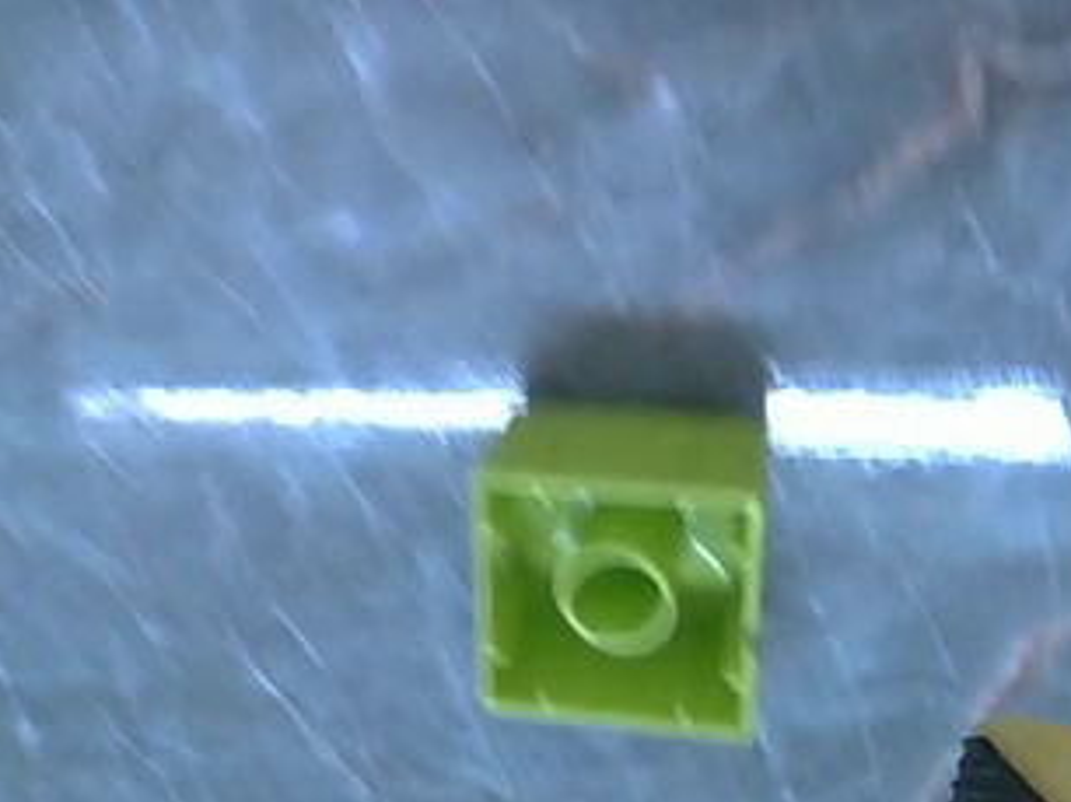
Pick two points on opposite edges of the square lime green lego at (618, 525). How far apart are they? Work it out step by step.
Physical span ≈ 3.6 cm
Endpoints: (608, 723), (624, 408)
Apparent span = sqrt((624 - 608)^2 + (723 - 408)^2) = 315 px
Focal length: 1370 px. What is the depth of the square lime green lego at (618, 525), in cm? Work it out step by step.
Distance = focal length * physical span / apparent span = 1370 * 3.6 / 315 = 15.7 cm
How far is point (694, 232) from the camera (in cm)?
16.0
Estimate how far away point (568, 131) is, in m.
0.160
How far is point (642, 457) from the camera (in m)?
0.154
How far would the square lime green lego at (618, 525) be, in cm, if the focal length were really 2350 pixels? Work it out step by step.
Distance = focal length * physical span / apparent span = 2350 * 3.6 / 315 = 26.9 cm
